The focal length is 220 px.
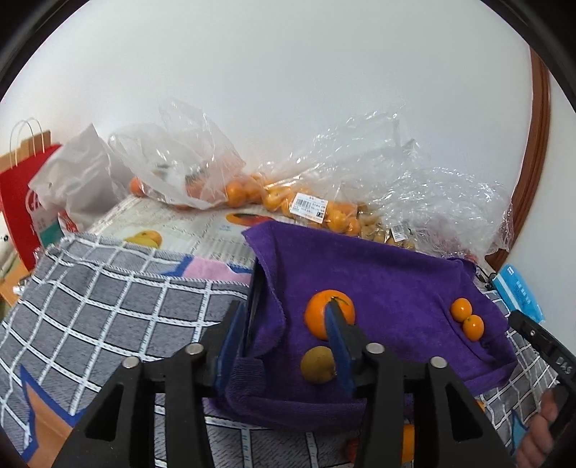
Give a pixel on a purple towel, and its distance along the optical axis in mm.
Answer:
[378, 273], 273 mm

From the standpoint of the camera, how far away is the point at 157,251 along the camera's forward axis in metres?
0.223

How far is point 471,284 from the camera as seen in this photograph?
0.817 ft

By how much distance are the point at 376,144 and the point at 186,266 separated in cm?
33.7

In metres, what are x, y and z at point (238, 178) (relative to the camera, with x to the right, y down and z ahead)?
(-0.080, -0.125, 0.362)

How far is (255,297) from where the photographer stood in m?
0.176

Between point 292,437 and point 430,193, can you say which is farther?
point 430,193

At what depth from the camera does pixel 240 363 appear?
0.115 m

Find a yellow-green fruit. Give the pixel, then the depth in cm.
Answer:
[316, 364], 13.6 cm

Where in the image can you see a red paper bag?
(18, 201)

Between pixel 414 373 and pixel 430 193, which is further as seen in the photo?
pixel 430 193

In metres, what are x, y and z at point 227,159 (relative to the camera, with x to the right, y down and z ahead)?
(-0.075, -0.121, 0.268)

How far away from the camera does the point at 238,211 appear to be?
0.346 meters

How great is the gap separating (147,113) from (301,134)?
0.330 m

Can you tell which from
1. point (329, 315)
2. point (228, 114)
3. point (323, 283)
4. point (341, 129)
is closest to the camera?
point (329, 315)

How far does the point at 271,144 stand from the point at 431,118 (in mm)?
342

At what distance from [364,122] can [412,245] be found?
21.9 centimetres

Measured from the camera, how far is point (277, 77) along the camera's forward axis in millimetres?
308

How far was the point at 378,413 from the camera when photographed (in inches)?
1.82

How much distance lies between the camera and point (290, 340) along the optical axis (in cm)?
17.1
